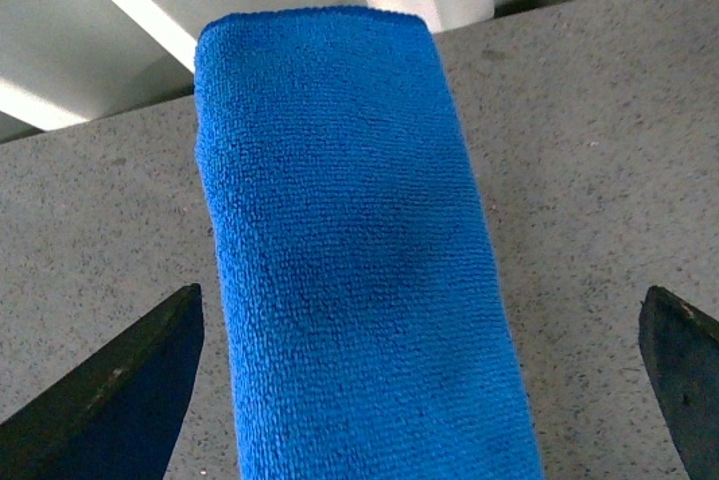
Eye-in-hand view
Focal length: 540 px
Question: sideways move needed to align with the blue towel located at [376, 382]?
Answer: left by 0.6 cm

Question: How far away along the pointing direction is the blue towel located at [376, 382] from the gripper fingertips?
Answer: 3.5 cm

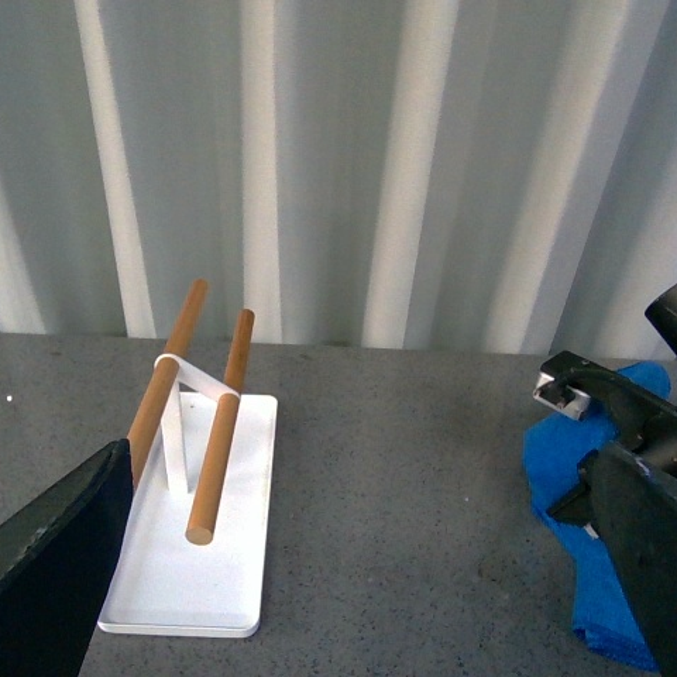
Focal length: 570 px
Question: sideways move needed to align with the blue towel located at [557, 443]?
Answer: right by 18.3 cm

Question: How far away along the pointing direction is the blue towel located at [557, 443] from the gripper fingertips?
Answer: 25.4 cm

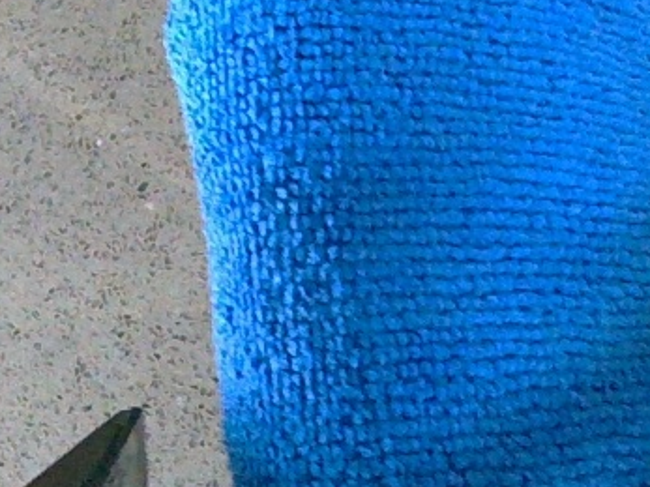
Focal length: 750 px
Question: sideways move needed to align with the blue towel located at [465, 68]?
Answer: right by 0.6 cm

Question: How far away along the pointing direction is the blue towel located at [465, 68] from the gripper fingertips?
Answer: 1.6 cm

